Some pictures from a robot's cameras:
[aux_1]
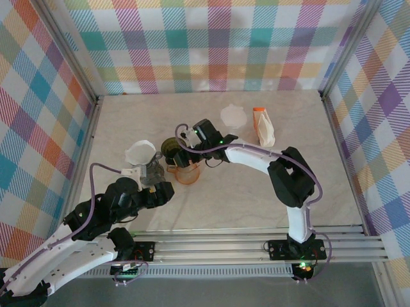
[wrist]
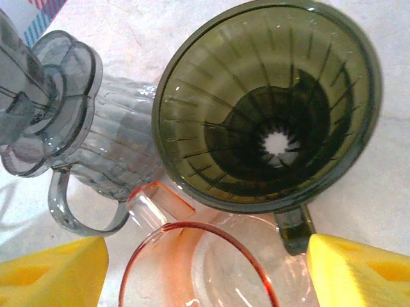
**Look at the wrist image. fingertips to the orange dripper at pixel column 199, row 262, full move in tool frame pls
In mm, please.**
left: 4 mm, down: 88 mm and forward: 69 mm

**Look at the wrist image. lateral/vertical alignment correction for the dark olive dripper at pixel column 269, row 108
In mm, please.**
right: 43 mm and up: 25 mm

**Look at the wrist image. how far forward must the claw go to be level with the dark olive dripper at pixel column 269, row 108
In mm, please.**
98 mm

